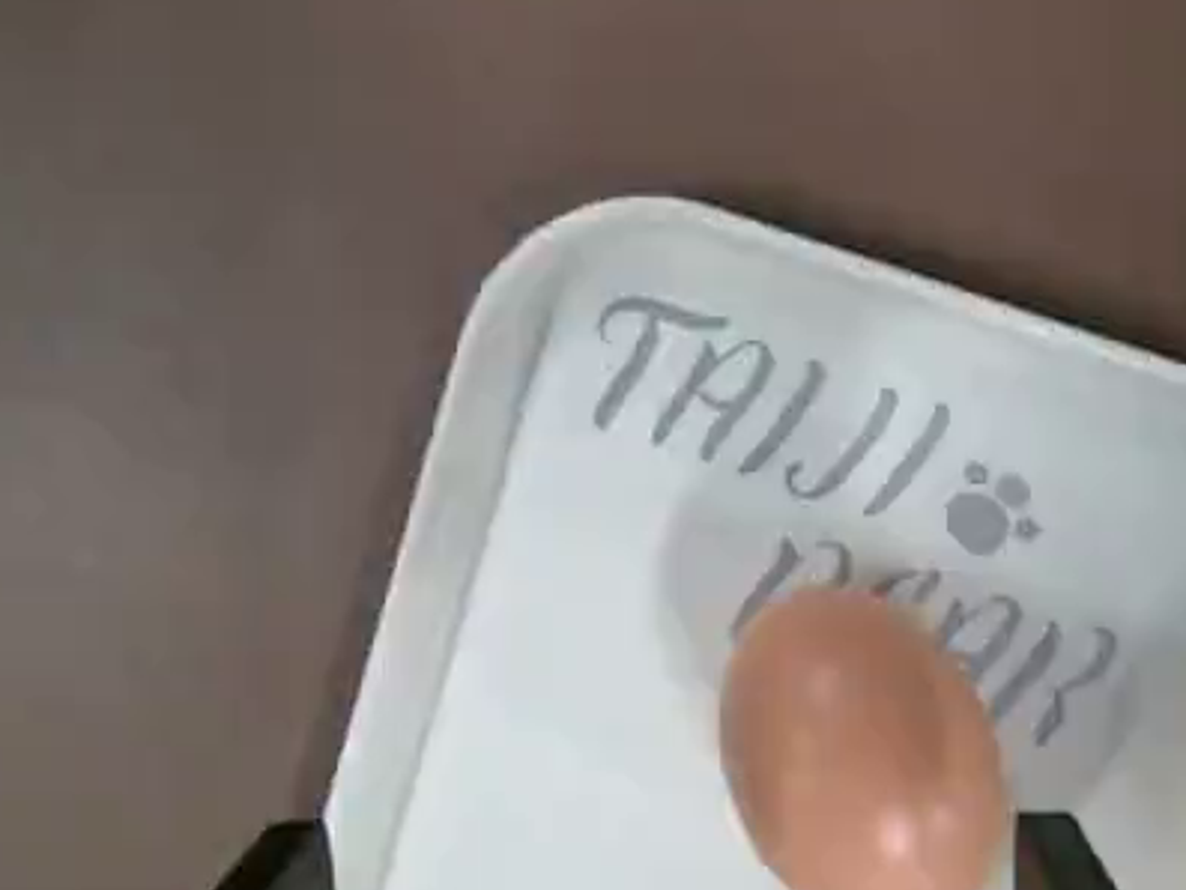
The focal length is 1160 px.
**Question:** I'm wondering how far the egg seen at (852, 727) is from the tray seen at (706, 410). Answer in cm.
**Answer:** 6.3 cm.

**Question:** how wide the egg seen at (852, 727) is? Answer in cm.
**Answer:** 5.2 cm.

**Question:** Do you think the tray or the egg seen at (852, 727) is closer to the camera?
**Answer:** The egg.

